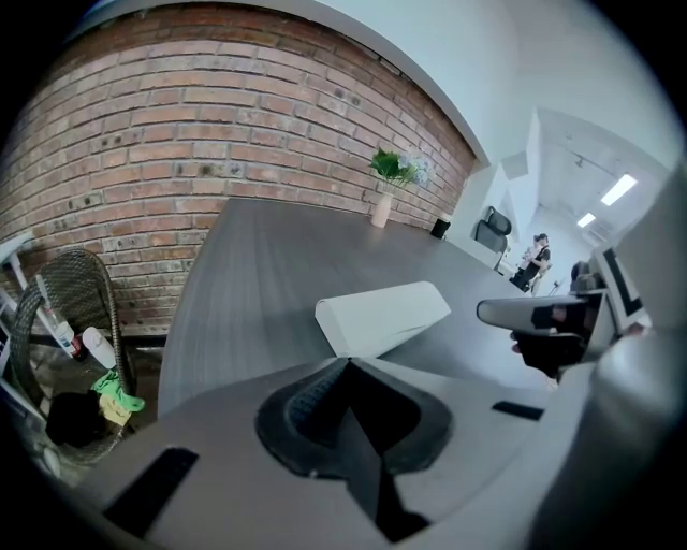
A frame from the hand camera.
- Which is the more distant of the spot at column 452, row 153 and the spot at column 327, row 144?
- the spot at column 452, row 153
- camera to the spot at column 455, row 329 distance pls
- 7.6 in
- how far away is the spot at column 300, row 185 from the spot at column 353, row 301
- 22.2 in
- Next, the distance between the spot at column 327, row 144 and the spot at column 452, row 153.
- 32.6 in
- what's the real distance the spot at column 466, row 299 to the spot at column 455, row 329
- 5.3 in
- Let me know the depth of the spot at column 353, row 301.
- 5.4 in
